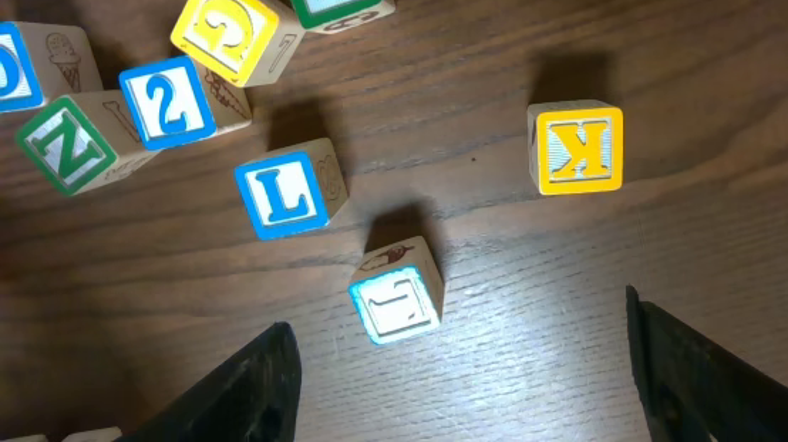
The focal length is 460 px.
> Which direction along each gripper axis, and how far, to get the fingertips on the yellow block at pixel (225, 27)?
3.1 inches to the left / 2.2 inches up / 3.7 inches forward
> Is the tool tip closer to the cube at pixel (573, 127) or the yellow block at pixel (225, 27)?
The cube
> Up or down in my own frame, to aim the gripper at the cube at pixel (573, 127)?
Up
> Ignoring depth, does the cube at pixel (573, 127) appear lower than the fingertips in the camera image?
No
